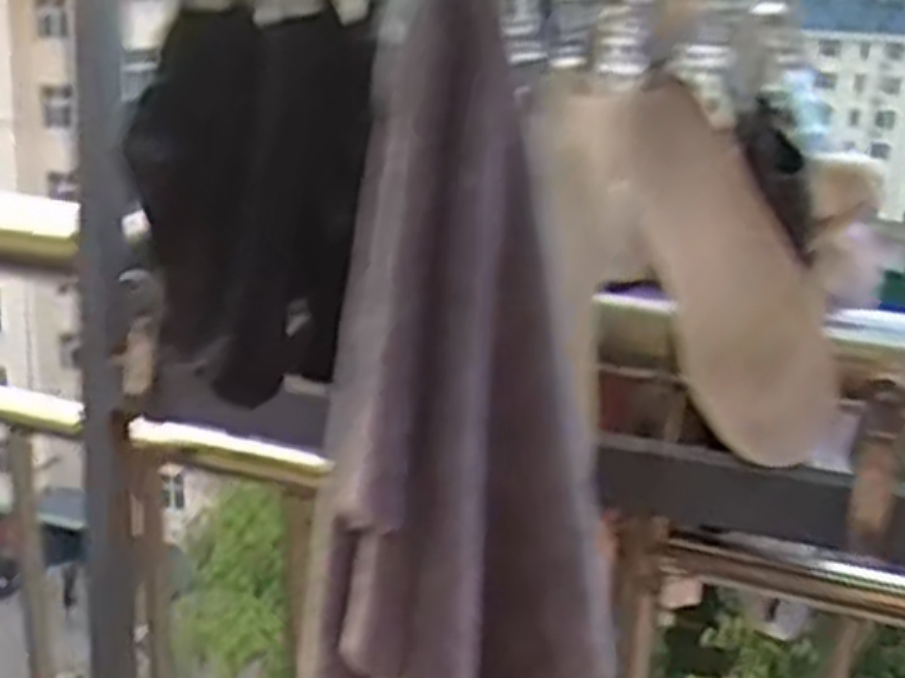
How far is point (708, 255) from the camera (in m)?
0.672
